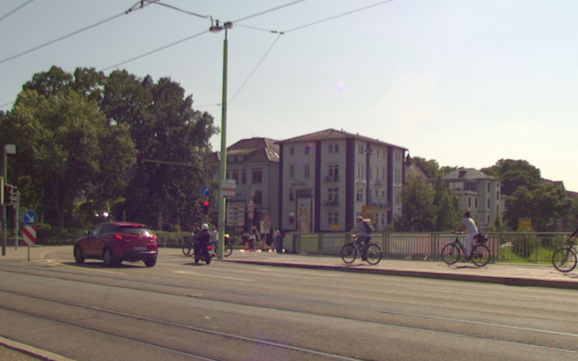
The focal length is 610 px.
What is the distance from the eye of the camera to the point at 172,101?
3041 inches

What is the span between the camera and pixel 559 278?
15.3 metres

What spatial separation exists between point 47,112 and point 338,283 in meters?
45.7

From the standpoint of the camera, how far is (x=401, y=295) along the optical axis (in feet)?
40.5

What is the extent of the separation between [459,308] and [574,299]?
14.2 ft

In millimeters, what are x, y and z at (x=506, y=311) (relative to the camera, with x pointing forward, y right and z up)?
(10387, 3668, -2171)

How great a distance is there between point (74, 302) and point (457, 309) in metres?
6.39

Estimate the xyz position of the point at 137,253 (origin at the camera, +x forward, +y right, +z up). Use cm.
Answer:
(2000, -505, -234)

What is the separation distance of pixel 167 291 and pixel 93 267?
30.1ft

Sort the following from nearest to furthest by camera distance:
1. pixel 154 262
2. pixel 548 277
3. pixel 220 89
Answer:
1. pixel 548 277
2. pixel 154 262
3. pixel 220 89

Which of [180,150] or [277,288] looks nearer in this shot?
[277,288]

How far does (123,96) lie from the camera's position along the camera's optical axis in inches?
3009

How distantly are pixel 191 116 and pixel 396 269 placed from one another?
195 feet

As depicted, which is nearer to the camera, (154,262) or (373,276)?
(373,276)

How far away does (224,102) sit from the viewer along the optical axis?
93.3 feet

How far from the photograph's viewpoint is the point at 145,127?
2828 inches

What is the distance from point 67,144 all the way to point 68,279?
3978 centimetres

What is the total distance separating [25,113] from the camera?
50.6 m

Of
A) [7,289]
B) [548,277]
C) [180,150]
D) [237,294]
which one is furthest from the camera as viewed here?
[180,150]

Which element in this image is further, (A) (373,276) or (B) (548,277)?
(A) (373,276)

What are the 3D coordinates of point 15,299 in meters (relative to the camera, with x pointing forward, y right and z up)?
(10.88, -4.99, -2.09)

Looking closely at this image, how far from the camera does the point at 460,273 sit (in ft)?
56.3

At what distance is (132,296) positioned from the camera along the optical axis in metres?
11.2
